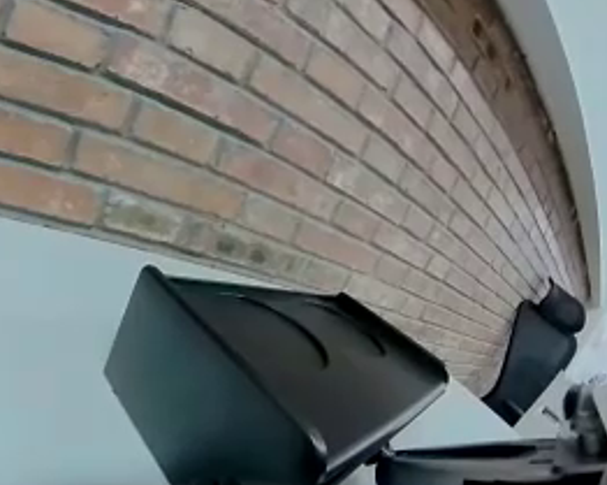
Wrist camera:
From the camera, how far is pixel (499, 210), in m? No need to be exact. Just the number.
0.99
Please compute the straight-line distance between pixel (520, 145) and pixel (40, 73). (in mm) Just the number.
1067
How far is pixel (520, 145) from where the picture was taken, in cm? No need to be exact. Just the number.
93
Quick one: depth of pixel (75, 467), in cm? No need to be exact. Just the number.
12
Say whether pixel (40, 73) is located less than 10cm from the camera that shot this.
nope
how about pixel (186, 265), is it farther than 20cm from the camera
yep
